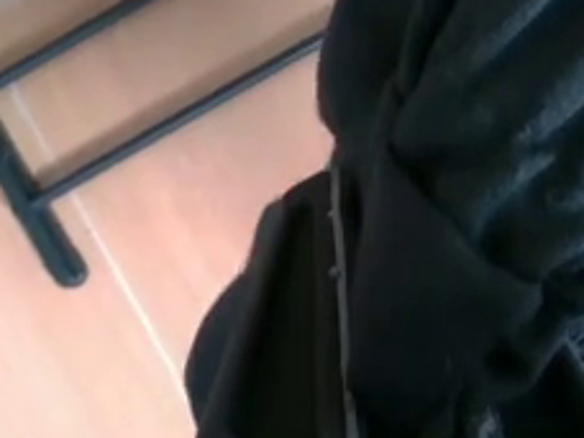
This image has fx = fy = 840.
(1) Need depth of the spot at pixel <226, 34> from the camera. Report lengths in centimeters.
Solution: About 119.0cm.
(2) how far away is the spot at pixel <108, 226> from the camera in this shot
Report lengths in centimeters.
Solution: About 119.8cm.
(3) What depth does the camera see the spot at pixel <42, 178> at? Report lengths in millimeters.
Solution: About 1211mm.
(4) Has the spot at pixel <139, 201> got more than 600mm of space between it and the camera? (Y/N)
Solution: Y.
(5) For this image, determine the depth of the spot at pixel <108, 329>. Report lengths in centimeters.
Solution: About 119.0cm.
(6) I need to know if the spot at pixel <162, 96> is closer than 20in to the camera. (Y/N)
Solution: N.
